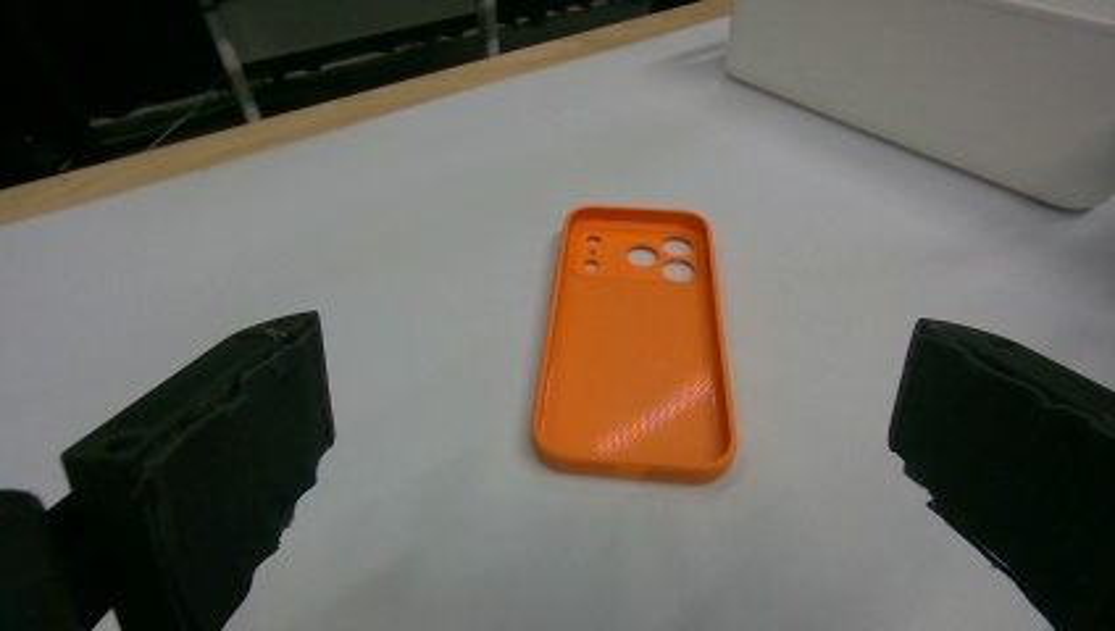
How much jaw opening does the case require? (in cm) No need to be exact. 8 cm.
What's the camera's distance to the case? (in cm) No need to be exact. 25 cm.
